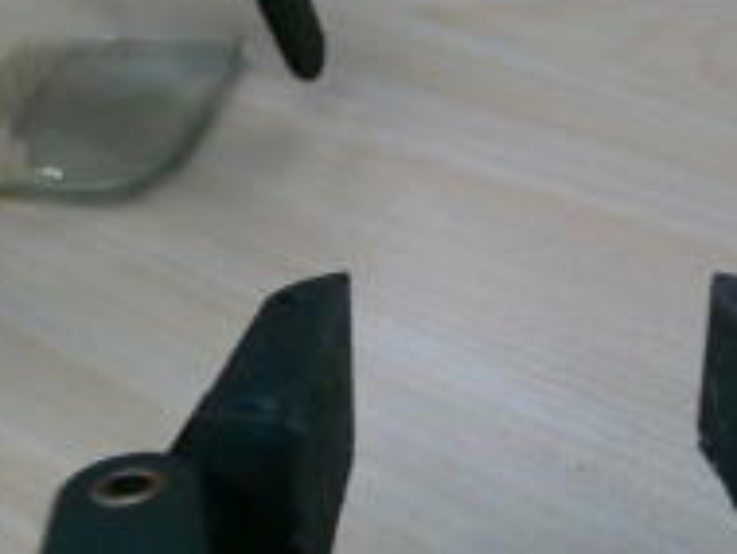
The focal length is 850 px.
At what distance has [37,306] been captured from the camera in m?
0.19

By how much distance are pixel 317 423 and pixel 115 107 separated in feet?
0.54

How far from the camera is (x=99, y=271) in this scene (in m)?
0.20

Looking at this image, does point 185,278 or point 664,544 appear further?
point 185,278

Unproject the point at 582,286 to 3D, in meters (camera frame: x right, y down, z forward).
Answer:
(0.043, 0.002, 0.164)

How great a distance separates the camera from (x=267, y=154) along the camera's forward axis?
0.21 meters

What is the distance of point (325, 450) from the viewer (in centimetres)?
8.1

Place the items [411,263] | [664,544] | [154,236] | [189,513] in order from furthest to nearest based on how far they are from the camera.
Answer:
[154,236], [411,263], [664,544], [189,513]

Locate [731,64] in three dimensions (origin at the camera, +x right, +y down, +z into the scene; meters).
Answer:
(0.089, -0.052, 0.200)

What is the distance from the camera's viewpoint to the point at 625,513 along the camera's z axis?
0.434 ft

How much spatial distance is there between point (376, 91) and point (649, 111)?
6.9 cm

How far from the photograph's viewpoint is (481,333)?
0.532ft

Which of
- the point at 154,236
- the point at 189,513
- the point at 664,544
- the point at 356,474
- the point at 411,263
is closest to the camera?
the point at 189,513

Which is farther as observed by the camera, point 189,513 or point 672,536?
point 672,536

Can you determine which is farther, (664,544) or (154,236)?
(154,236)

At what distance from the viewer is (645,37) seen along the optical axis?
21.4 cm

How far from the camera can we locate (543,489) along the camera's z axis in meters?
0.14

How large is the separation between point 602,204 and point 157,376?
0.10 m

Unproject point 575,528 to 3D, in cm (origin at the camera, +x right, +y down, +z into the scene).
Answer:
(3.3, 4.0, 13.3)

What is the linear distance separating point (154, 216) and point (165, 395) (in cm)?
5.3

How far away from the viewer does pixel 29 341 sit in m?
0.18

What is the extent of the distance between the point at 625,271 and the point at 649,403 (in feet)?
0.10

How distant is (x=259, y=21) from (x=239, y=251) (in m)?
0.09
